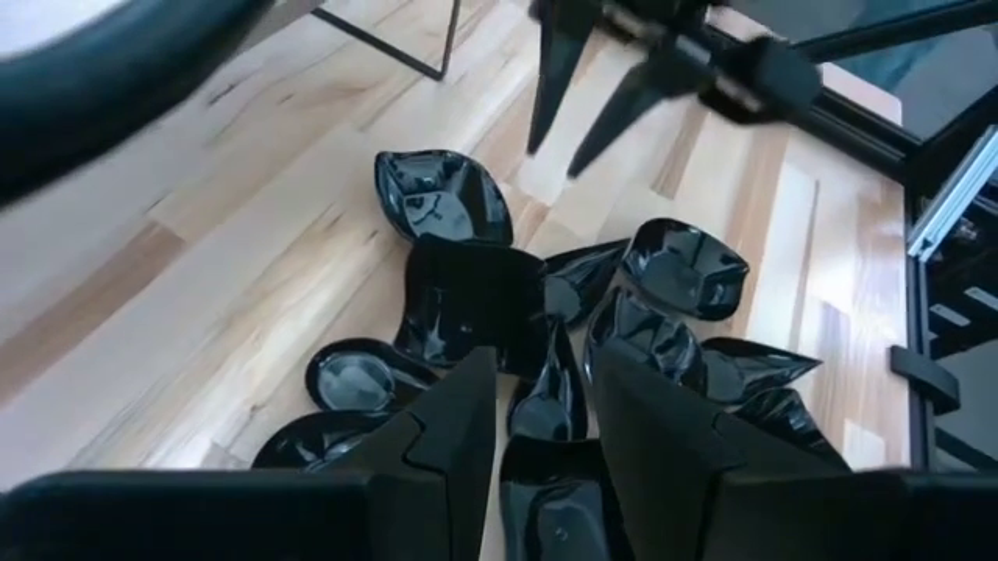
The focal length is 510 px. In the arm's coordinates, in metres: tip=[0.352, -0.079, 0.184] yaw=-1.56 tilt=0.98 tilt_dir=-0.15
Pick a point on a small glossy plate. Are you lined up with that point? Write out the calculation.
Small glossy plate: pixel (438, 189)
Where the gripper would land if lowered vertically: (435, 528)
Offset right in the picture ≈ -0.019 m
Offset up in the picture ≈ 0.207 m
Picture right, in the arm's axes = (cos(yaw), sin(yaw)) = (cos(-1.56), sin(-1.56)) = (0.011, -1.000)
Picture up, in the arm's axes = (-sin(yaw), cos(yaw)) = (1.000, 0.011)
Move = offset right × picture right + offset up × picture up = -0.019 × (0.011, -1.000) + 0.207 × (1.000, 0.011) = (0.207, 0.021) m
Target = tip + move = (0.352, -0.079) + (0.207, 0.021) = (0.559, -0.058) m
Distance to move = √(0.207² + 0.021²) = 0.208 m
Lined up (within 0.02 m)? 0.208 ≥ 0.02, so no
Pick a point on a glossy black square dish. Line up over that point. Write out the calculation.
Glossy black square dish: pixel (473, 281)
Where the gripper would land if lowered vertically: (435, 528)
Offset right in the picture ≈ 0.009 m
Offset up in the picture ≈ 0.135 m
Picture right, in the arm's axes = (cos(yaw), sin(yaw)) = (cos(-1.56), sin(-1.56)) = (0.011, -1.000)
Picture up, in the arm's axes = (-sin(yaw), cos(yaw)) = (1.000, 0.011)
Move = offset right × picture right + offset up × picture up = 0.009 × (0.011, -1.000) + 0.135 × (1.000, 0.011) = (0.135, -0.008) m
Target = tip + move = (0.352, -0.079) + (0.135, -0.008) = (0.487, -0.087) m
Distance to move = √(0.135² + (-0.008)²) = 0.135 m
Lined up before moving (within 0.02 m)? 0.135 ≥ 0.02, so no
